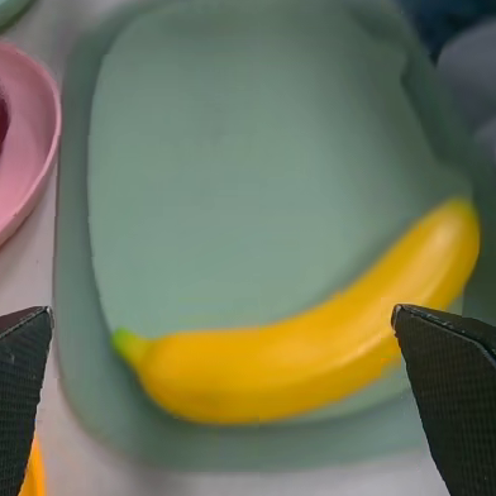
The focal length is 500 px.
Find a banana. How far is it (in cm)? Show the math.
Location: (292, 366)
Opposite edges: (150, 396), (472, 269)
Apparent size = sqrt((472 - 150)**2 + (396 - 269)**2) = 346 px
True size ~ 13.0 cm
Distance = focal length * true size / apparent size = 500 * 13.0 / 346 = 18.8 cm
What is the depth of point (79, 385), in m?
0.209
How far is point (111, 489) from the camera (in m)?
0.190
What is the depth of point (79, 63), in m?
0.314
